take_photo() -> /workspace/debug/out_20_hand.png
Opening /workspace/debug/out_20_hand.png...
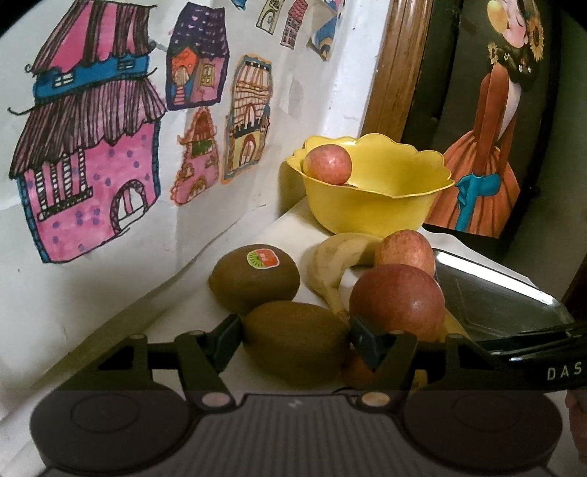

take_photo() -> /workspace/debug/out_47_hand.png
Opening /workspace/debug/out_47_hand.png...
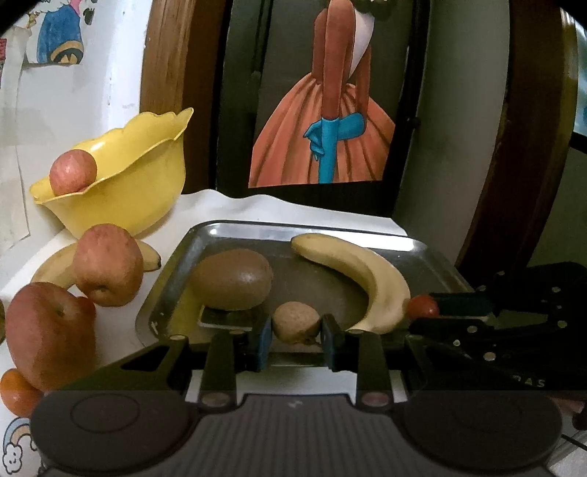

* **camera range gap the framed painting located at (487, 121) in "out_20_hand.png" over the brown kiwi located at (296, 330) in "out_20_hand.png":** 50.6 cm.
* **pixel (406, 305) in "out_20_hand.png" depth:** 15.9 cm.
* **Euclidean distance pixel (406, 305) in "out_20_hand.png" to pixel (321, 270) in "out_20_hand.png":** 9.4 cm.
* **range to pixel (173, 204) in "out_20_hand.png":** 14.2 cm.
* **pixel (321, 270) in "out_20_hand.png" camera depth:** 23.9 cm.
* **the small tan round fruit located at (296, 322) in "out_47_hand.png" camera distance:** 13.8 cm.
